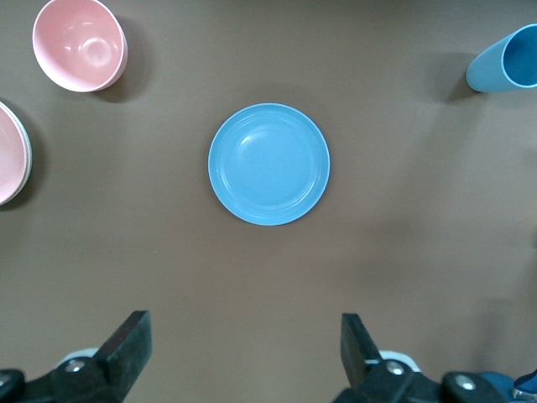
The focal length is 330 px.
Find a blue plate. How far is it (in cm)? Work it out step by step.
Location: (269, 157)
Opposite edges: (268, 103), (268, 225)
Span in pixels = 225 - 103 = 122 px
Physical span ≈ 20.0 cm
Depth = focal length × physical span / span in pixels = 330 × 20.0 / 122 = 54.1 cm
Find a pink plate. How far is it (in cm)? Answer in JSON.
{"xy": [15, 150], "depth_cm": 54.6}
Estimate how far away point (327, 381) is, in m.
0.62
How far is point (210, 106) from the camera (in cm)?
54.1
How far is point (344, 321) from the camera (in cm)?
14.2
